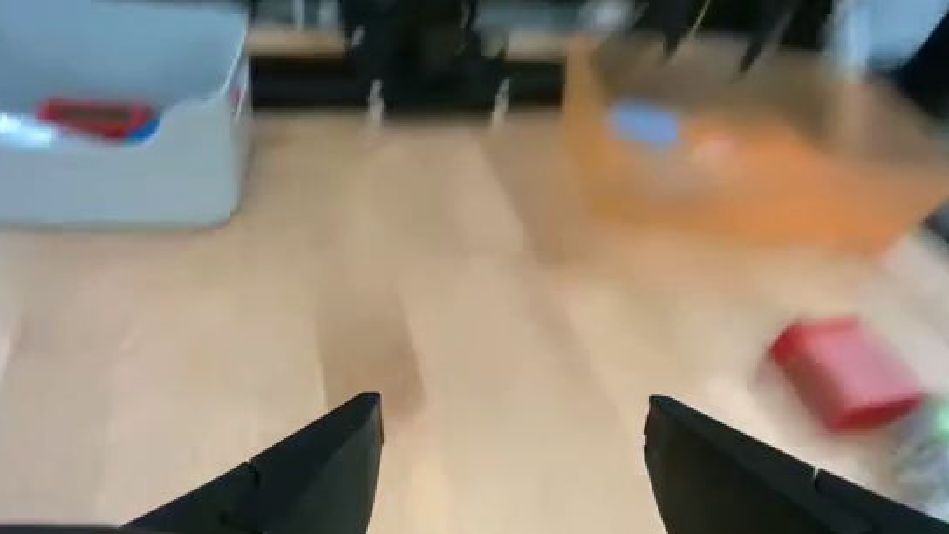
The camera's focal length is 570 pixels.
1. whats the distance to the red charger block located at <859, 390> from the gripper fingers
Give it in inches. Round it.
Approximately 10 inches.
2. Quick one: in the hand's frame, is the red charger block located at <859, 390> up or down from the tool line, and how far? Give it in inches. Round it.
3 inches down.
